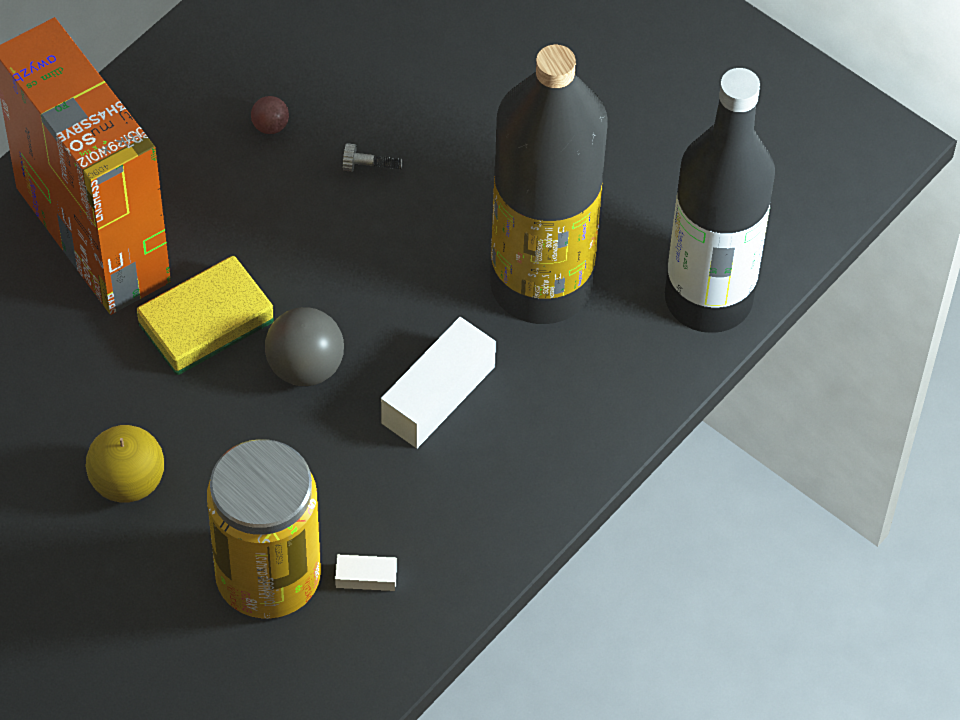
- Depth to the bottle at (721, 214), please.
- 8.4ft
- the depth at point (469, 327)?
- 8.7ft
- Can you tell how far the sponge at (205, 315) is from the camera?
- 8.8ft
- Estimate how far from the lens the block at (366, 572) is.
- 8.4ft
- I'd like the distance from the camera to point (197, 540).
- 8.5ft
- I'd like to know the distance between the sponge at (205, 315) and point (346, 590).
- 0.9ft
